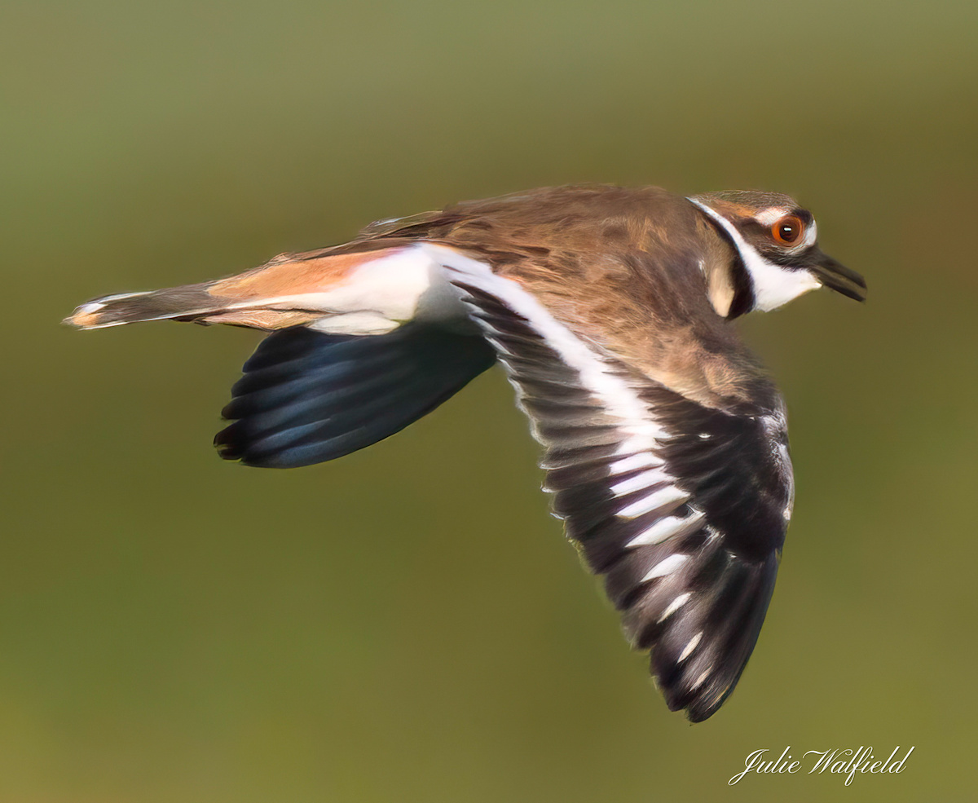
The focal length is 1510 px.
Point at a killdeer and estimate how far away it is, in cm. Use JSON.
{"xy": [572, 373], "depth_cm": 42.3}
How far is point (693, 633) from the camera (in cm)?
41.3
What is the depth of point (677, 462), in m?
0.417
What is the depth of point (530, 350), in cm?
42.8
